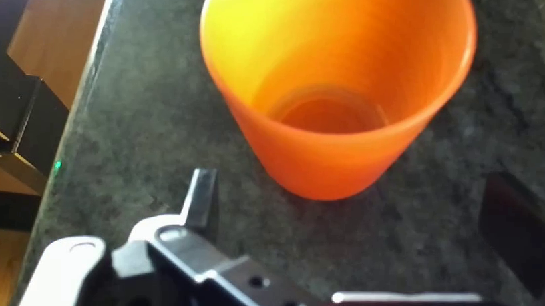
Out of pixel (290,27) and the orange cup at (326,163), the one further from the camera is pixel (290,27).
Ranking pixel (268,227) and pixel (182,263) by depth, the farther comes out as pixel (268,227).
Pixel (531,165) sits twenty-one centimetres from the camera.
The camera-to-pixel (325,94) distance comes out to twenty-two centimetres.
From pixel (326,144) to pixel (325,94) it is ten centimetres.
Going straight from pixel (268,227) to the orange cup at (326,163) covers seven centimetres.
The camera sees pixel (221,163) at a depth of twenty-one centimetres.
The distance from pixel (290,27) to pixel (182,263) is eleven centimetres.
